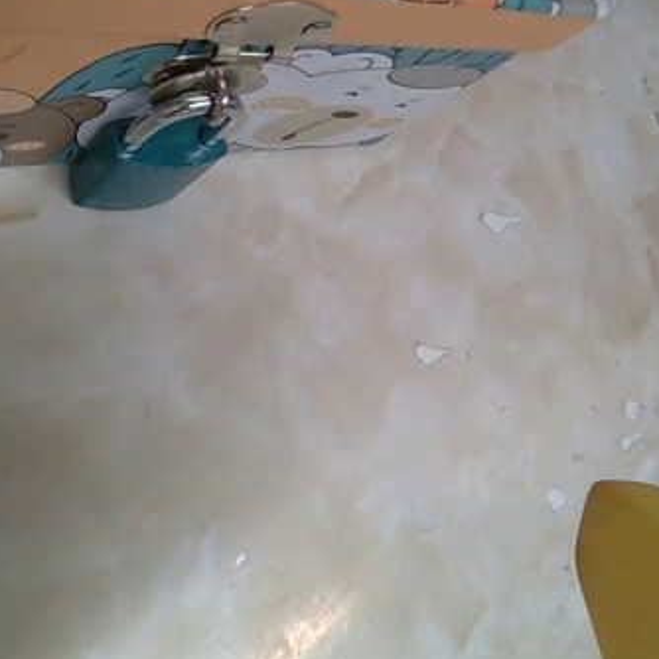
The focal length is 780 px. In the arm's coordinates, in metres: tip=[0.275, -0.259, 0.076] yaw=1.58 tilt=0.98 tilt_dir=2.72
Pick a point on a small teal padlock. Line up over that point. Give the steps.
Small teal padlock: at (139, 164)
Where the gripper would land: (79, 530)
Error right in the image ≈ -0.004 m
Error up in the image ≈ 0.063 m
Image right, in the arm's axes = (cos(yaw), sin(yaw)) = (cos(1.58), sin(1.58)) = (-0.009, 1.000)
Image up, in the arm's axes = (-sin(yaw), cos(yaw)) = (-1.000, -0.009)
Move = error right × image right + error up × image up = -0.004 × (-0.009, 1.000) + 0.063 × (-1.000, -0.009) = (-0.063, -0.005) m
Goal = tip + move = (0.275, -0.259) + (-0.063, -0.005) = (0.212, -0.264) m
Length of the move = √((-0.063)² + (-0.005)²) = 0.063 m
Lined up to begin with (within 0.02 m)? 0.063 ≥ 0.02, so no
